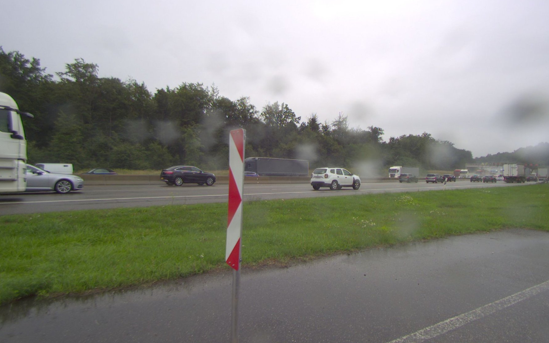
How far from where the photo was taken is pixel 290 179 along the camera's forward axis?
1533 inches

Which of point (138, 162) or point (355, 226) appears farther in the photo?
point (138, 162)

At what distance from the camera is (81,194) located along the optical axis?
11930 millimetres

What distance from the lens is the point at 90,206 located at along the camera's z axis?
806cm

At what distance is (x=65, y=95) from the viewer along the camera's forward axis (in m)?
77.5

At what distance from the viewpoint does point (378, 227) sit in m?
7.49

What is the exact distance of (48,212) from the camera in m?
7.20

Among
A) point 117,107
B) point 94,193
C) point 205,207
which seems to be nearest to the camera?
point 205,207

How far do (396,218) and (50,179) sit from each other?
14715 millimetres

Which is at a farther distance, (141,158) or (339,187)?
(141,158)

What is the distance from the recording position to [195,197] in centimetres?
1127

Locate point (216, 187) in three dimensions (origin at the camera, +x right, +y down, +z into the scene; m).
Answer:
(-0.43, 0.12, 2.27)

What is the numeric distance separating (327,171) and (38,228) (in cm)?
1700

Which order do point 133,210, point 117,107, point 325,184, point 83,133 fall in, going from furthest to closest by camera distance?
point 117,107
point 83,133
point 325,184
point 133,210

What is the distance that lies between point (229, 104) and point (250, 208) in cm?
753

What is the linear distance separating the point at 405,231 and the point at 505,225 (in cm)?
383

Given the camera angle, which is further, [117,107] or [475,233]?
[117,107]

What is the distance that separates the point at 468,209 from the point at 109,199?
12.1m

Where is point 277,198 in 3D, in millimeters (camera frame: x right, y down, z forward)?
(100, 991, 11556)

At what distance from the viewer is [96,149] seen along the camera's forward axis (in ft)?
218

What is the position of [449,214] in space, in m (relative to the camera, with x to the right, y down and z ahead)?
(5.71, 1.34, 9.87)

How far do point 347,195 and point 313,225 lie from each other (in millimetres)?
6421

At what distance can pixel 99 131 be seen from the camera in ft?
223
